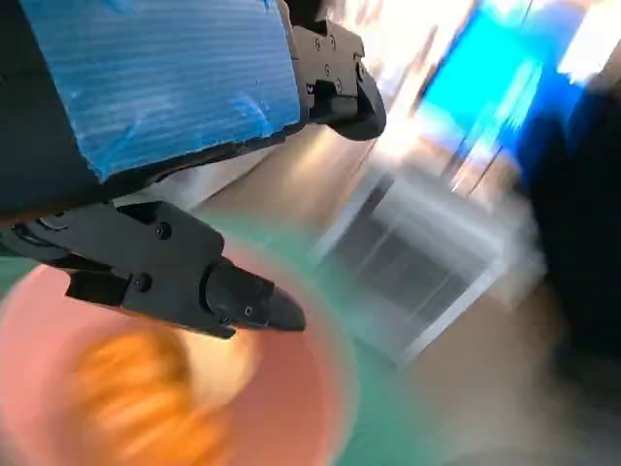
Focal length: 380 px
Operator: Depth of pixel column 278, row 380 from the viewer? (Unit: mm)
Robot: 279
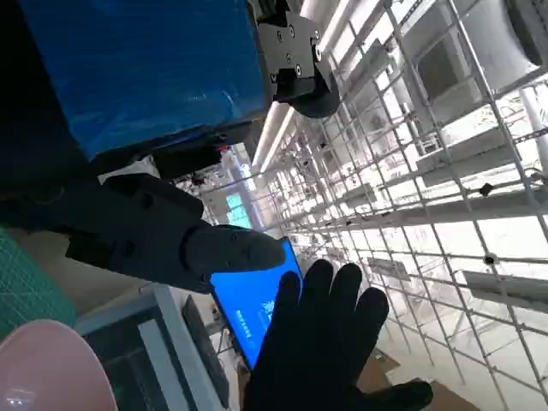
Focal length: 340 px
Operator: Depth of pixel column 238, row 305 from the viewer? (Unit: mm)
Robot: 1086
